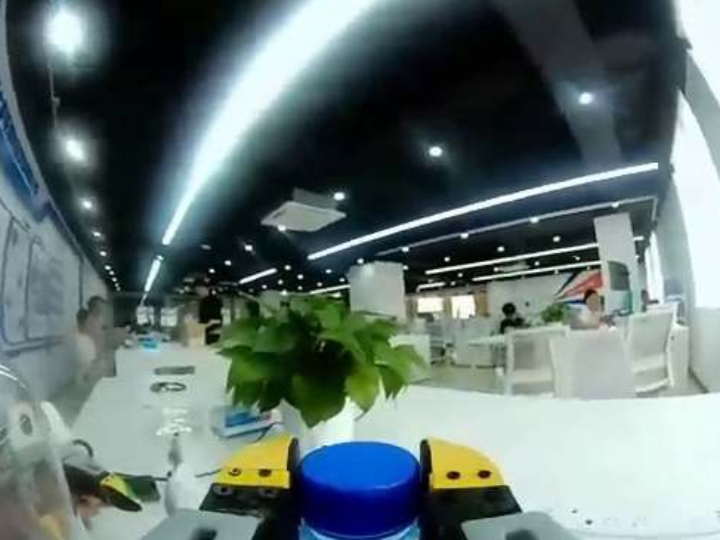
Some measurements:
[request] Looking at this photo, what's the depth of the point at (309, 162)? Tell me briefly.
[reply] That's 3.19 m.
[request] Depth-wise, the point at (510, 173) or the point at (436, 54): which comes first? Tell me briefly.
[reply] That would be the point at (436, 54).
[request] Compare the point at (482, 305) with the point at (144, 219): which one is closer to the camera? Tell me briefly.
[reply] The point at (144, 219) is closer.
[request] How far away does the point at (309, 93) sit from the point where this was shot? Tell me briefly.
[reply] It's roughly 2.31 m from the lens.
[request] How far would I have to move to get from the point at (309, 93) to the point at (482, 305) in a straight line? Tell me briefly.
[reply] They're about 4.46 m apart.
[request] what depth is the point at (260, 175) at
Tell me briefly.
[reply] 3.33 m, roughly.
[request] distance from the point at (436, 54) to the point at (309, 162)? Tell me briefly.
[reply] About 1.76 m.
